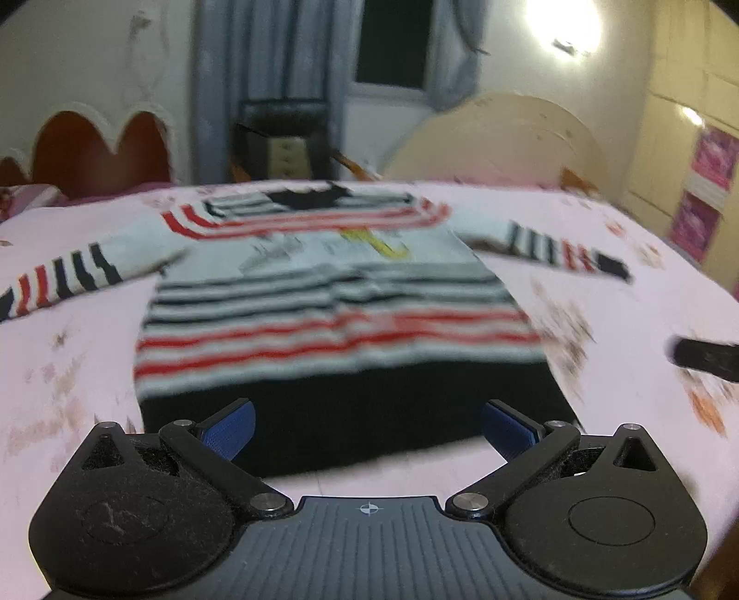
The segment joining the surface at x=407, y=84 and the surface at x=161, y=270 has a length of 73.1 in.
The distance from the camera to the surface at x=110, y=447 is 2.9 in.
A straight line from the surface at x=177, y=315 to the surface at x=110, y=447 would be 11.6 in long.
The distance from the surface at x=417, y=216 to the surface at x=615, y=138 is 103.9 in.
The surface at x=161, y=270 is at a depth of 15.6 in.
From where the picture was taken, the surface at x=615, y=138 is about 77.0 in away.
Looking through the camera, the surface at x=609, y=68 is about 62.0 in away.
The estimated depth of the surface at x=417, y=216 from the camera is 23.0 in.
